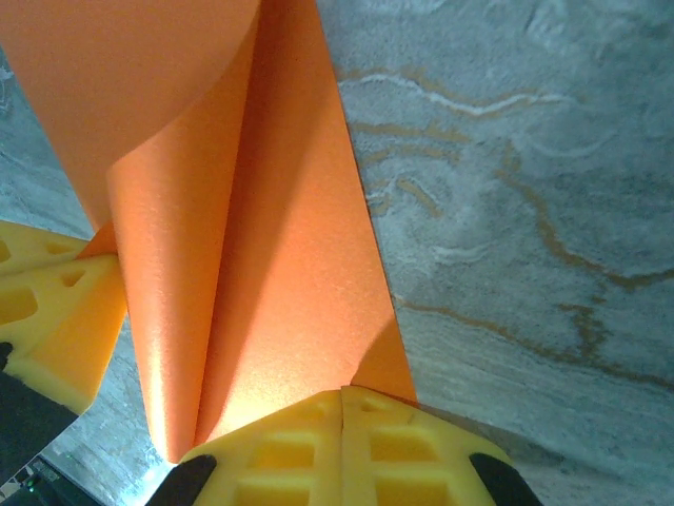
So how far away from us is point (191,218) in this picture in mm? Roughly is fine. 77 millimeters
What's the range from the camera to point (297,24) in mm? Roughly is fine. 63 millimeters
Farther one, point (556,430) or point (36,348)? point (36,348)
